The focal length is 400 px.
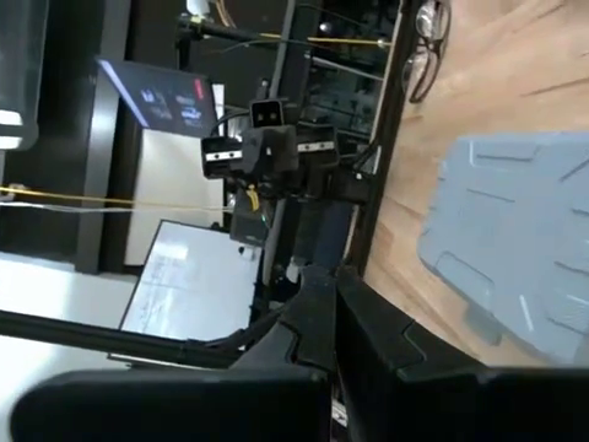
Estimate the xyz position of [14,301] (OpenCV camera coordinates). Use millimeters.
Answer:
(-2294, 658, 3244)

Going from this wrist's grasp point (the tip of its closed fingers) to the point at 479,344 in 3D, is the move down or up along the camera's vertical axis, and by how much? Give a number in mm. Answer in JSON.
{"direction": "down", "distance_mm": 84}

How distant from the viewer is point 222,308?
2.945 metres

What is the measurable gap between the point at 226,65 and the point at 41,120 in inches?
59.58

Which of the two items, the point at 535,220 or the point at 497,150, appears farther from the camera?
the point at 497,150

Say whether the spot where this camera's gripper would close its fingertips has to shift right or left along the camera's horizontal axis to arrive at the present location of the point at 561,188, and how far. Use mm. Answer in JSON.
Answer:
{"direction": "right", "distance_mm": 129}

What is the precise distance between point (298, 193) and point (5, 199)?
336.8cm

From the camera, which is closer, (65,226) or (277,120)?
(277,120)

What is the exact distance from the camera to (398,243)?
1.868 feet

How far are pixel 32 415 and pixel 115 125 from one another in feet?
11.012

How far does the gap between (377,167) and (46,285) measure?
3412mm

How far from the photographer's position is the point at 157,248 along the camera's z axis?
310.2cm

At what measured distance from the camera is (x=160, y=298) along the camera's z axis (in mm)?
2912

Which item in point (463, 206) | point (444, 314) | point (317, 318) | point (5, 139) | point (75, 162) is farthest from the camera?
point (75, 162)

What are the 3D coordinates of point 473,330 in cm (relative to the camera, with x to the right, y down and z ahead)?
(15.4, 9.5, 33.9)

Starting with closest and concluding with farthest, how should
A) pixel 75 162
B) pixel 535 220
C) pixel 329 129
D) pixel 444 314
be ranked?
pixel 535 220, pixel 444 314, pixel 329 129, pixel 75 162

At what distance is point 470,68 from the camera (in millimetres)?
444

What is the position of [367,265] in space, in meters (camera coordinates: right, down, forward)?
(0.129, 0.079, 0.699)

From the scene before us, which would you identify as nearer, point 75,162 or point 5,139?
point 5,139

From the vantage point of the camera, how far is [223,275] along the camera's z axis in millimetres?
3072

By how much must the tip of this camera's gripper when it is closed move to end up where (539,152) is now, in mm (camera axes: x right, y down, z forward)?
(129, -58, 116)

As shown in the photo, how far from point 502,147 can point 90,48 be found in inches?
129.48

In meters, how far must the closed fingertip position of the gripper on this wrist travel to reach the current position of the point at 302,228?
1.002

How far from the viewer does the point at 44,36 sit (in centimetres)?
272.6

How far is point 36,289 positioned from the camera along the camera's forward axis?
10.641ft

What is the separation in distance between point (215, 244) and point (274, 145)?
9.085ft

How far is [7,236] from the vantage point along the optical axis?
321.8 centimetres
